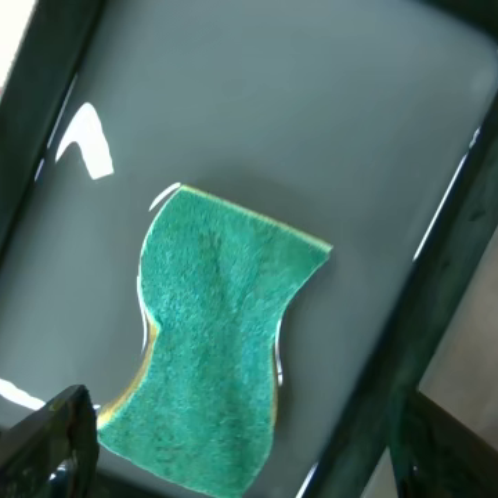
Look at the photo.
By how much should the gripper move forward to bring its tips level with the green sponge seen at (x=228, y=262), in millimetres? Approx. 84 mm.
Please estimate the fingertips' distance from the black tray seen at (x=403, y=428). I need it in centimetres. Approx. 3.3 cm.
